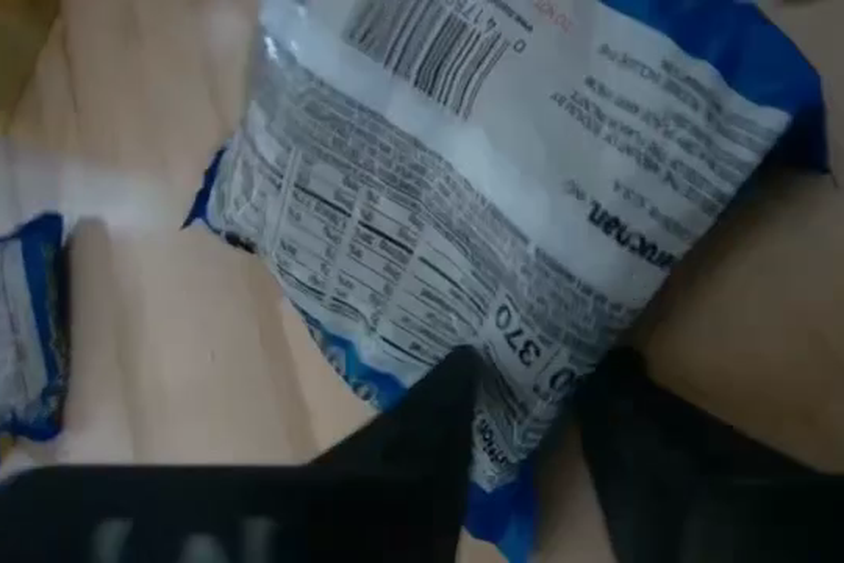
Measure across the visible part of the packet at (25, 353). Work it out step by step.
Physical span ≈ 13.4 cm
Opposite edges: (25, 224), (25, 437)
Span in pixels = 437 - 224 = 213 px
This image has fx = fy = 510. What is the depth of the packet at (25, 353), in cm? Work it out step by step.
Depth = focal length · physical span / span in pixels = 510 · 13.4 / 213 = 32.1 cm
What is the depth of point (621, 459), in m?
0.080
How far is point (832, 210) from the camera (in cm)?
8.9
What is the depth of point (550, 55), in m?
0.082
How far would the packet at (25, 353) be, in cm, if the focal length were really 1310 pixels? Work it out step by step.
Depth = focal length · physical span / span in pixels = 1310 · 13.4 / 213 = 82.4 cm
